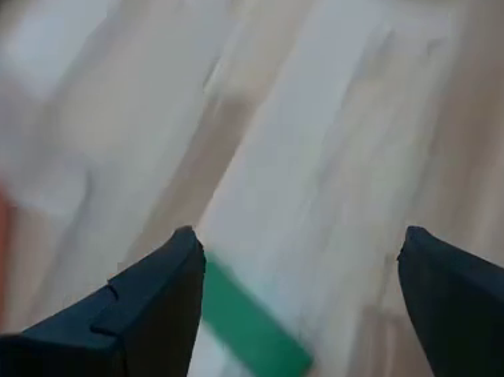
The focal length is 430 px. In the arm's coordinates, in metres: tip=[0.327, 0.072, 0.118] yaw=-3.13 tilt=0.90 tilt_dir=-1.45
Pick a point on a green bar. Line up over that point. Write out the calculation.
Green bar: at (254, 332)
Where the gripper would land: (313, 334)
Offset right in the picture ≈ -0.025 m
Offset up in the picture ≈ -0.002 m
Picture right, in the arm's axes = (cos(yaw), sin(yaw)) = (cos(-3.13), sin(-3.13)) = (-1.000, -0.012)
Picture up, in the arm's axes = (-sin(yaw), cos(yaw)) = (0.012, -1.000)
Move = offset right · picture right + offset up · picture up = -0.025 · (-1.000, -0.012) + (-0.002) · (0.012, -1.000) = (0.025, 0.002) m
Goal = tip + move = (0.327, 0.072) + (0.025, 0.002) = (0.352, 0.074) m
Length of the move = √(0.025² + 0.002²) = 0.025 m
Lined up before the move (within 0.02 m)? 0.025 ≥ 0.02, so no
